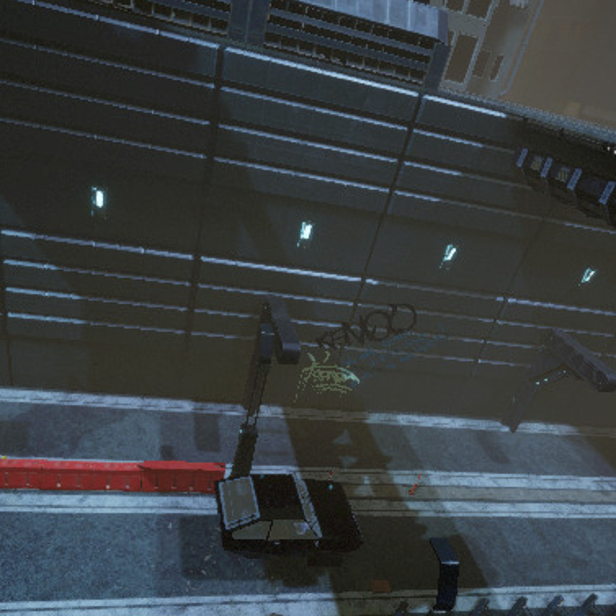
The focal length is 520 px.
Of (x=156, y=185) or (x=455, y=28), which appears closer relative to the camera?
(x=156, y=185)

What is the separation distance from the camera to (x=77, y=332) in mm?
17735

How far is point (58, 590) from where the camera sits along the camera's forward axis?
11.8 metres

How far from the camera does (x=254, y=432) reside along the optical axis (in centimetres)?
1535

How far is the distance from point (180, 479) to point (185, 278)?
263 inches

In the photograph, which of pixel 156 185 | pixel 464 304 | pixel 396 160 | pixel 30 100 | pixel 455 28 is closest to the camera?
pixel 30 100

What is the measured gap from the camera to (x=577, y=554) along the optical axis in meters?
17.4

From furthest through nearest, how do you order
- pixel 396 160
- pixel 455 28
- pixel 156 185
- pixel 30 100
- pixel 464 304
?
pixel 455 28 → pixel 464 304 → pixel 396 160 → pixel 156 185 → pixel 30 100

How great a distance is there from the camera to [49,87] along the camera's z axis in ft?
48.4

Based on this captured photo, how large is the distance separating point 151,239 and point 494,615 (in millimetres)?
15485

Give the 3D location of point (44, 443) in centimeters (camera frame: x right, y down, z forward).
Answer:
(-860, 445, 1618)

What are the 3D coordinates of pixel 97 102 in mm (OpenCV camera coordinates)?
(-5817, -5510, 14986)

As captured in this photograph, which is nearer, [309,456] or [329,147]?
[329,147]

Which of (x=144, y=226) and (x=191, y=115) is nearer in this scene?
(x=191, y=115)

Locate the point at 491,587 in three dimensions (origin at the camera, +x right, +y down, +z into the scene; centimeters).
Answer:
(558, 857, 1520)

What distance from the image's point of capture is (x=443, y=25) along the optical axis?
56.2ft

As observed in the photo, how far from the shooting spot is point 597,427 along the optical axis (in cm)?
2582

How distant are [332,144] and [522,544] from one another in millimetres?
14571

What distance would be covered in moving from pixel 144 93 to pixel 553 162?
38.8 feet

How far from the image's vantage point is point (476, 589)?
49.2ft

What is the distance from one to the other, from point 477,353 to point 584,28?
35.5m

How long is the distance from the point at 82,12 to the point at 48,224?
227 inches

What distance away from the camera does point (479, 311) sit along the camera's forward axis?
20976 mm
